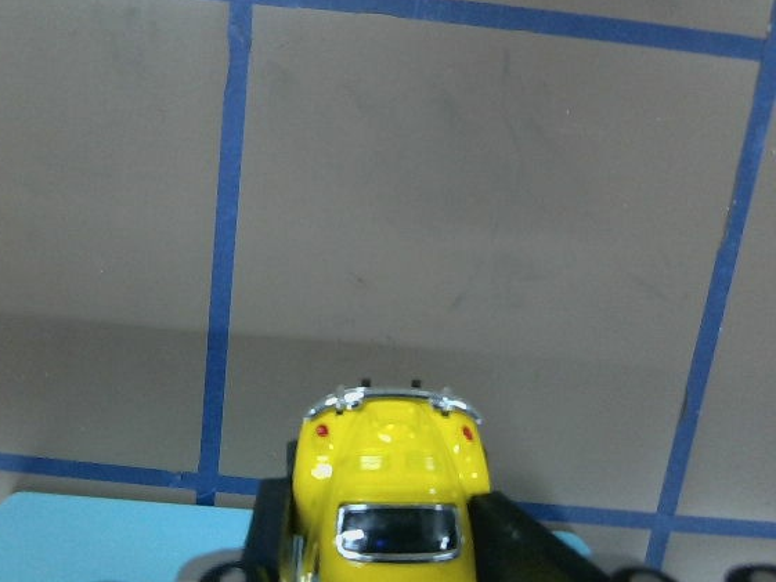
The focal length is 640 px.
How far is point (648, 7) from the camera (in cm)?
28.5
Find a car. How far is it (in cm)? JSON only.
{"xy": [390, 459], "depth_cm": 14.2}
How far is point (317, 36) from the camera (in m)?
0.287
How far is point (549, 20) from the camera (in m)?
0.286
